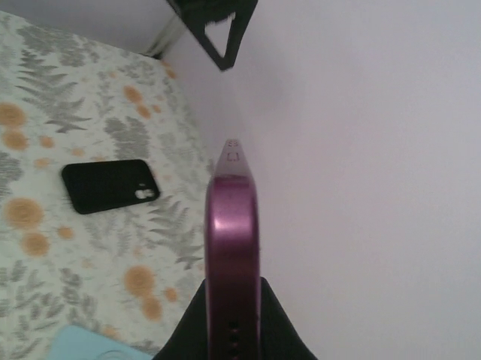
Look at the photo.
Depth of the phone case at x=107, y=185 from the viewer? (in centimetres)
That's 48.7 cm.

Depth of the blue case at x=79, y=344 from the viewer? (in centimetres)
That's 36.6 cm.

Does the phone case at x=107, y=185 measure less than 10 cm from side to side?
Yep

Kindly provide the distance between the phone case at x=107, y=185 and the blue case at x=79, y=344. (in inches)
8.6 in or so.

